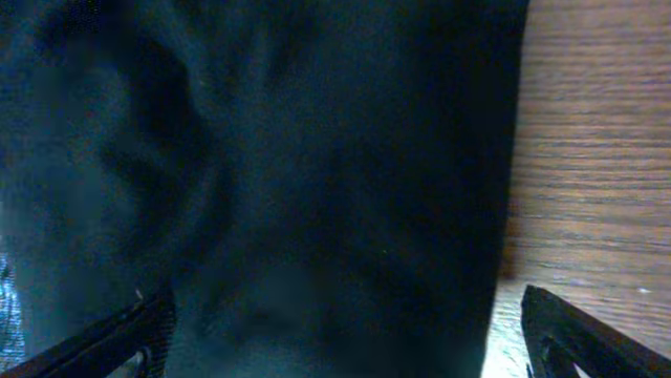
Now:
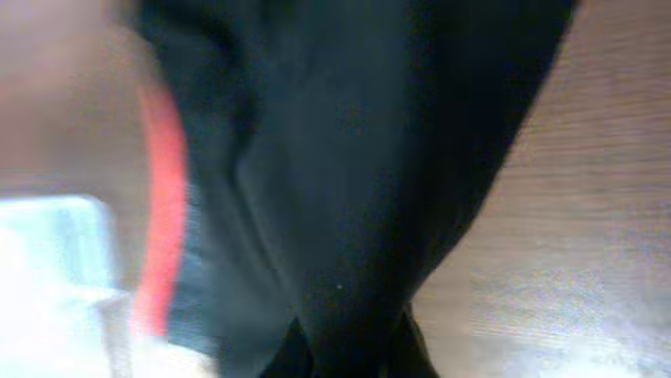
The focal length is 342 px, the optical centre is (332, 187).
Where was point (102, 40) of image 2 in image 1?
out of view
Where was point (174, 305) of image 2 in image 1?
out of view
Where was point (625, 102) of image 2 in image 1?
[537, 116]
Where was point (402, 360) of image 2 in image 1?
on the gripper
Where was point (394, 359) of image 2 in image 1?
on the gripper
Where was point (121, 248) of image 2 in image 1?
out of view
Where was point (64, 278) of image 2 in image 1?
out of view
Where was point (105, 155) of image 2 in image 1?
out of view
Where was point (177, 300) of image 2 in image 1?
out of view
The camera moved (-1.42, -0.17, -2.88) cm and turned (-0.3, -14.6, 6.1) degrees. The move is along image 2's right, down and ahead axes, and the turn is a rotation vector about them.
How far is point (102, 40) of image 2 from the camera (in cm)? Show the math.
Same point in image 1: out of view, so can't triangulate
Depth ≈ 21.6 cm
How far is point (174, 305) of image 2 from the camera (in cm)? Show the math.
Same point in image 1: out of view, so can't triangulate
Depth ≈ 21.6 cm
